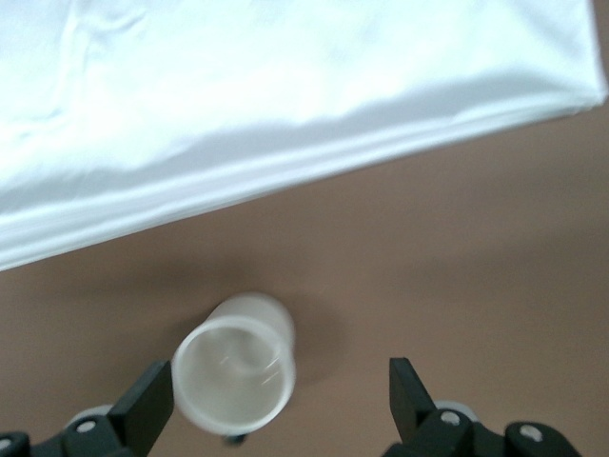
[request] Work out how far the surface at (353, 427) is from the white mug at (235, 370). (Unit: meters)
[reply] 0.137 meters or so.
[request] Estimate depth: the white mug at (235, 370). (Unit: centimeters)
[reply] The white mug at (235, 370) sits about 35.3 centimeters away.
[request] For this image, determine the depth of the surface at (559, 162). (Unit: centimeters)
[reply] Approximately 34.4 centimeters.
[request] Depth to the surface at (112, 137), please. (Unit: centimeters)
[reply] That's 34.2 centimeters.
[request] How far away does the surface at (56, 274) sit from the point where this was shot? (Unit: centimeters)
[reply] Roughly 36.5 centimeters.
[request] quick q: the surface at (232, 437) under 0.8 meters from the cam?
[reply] yes
